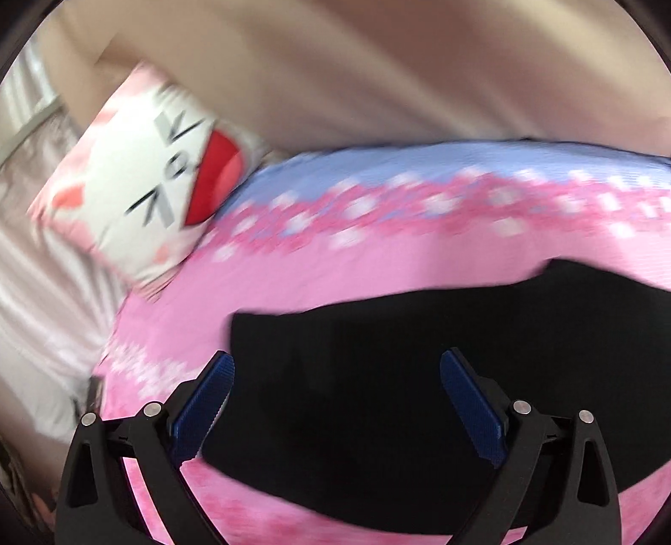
Operator: Let me check the distance from the surface at (261,324) to the surface at (319,115).
Robot: ~32.9 cm
Operator: Which one is closer up, the surface at (484,257) or the surface at (182,115)?
Robot: The surface at (484,257)
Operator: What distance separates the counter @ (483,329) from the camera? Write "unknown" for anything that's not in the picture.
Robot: unknown
Operator: Point to a bed. Write "unknown" for anything that's not in the picture.
Robot: (379,267)
